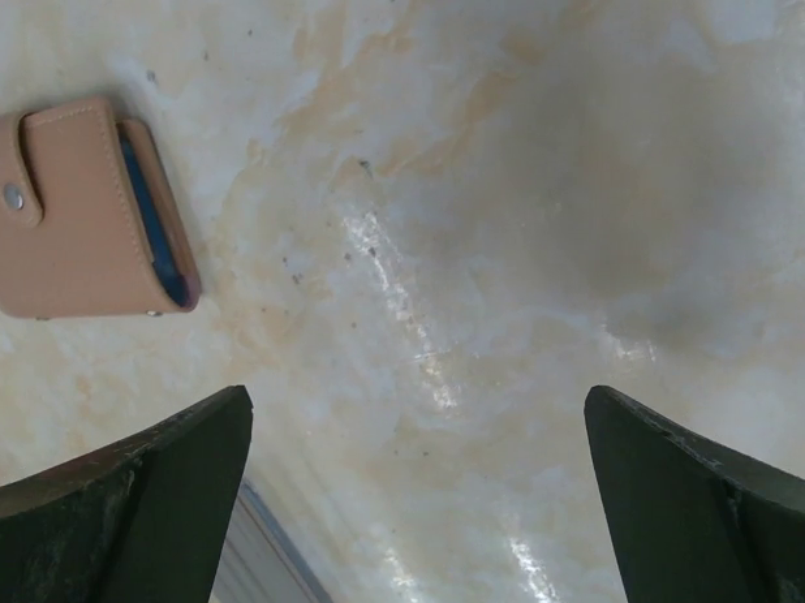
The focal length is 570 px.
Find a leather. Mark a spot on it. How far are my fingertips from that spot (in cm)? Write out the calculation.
Where the fingertips would meet: pixel (417, 394), depth ≈ 14.9 cm
Leather: pixel (57, 253), depth ≈ 22.0 cm
Ahead = object depth − fingertip depth = 22.0 − 14.9 = 7.1 cm
Right of the fingertips ≈ -14.4 cm
Down from the fingertips ≈ -4.5 cm
Total distance = √(ahead² + right² + down²) = √(7.1² + (-14.4)² + (-4.5)²) = 16.7 cm
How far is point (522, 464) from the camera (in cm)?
19.9
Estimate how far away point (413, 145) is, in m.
0.17
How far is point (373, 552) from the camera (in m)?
0.25
